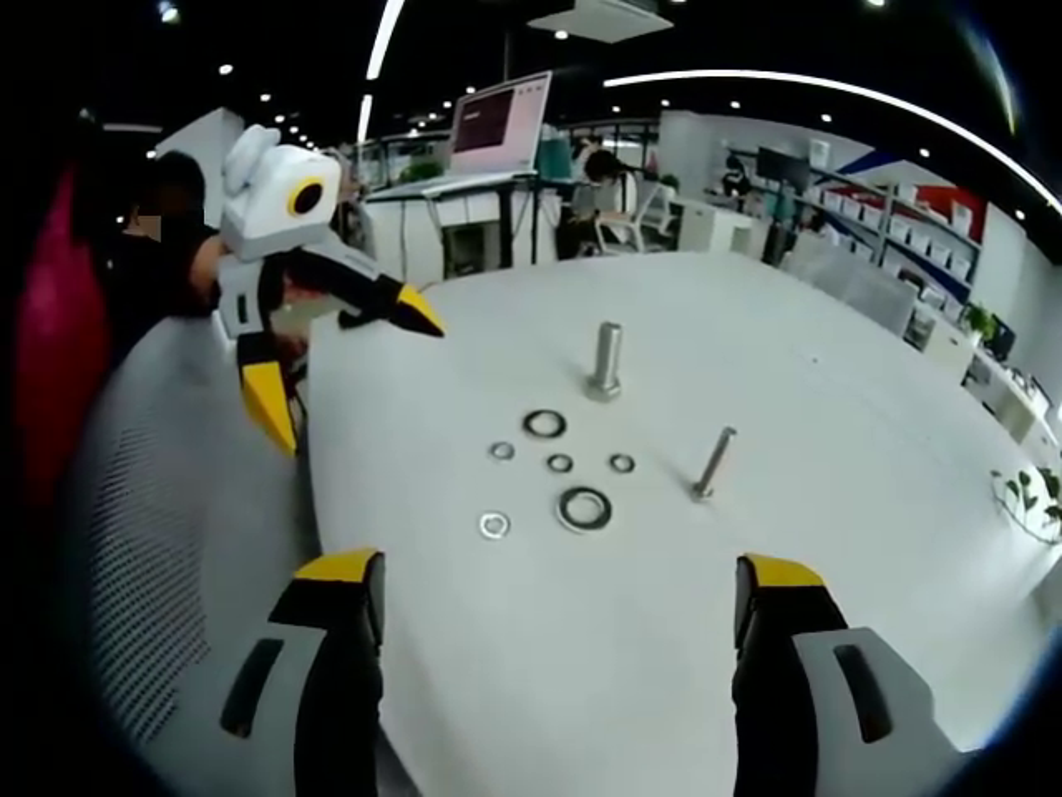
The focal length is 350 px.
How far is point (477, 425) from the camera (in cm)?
27.5
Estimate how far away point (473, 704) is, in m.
0.119
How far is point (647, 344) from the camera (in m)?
0.393
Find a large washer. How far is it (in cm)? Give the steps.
Position in the image: (546, 424)
Opposite edges: (521, 424), (566, 424)
Size in pixels = 566 − 521 = 45 px
Real size ≈ 3.6 cm
Distance from the camera = focal length × real size ÷ size in pixels = 350 × 3.6 ÷ 45 = 28.0 cm
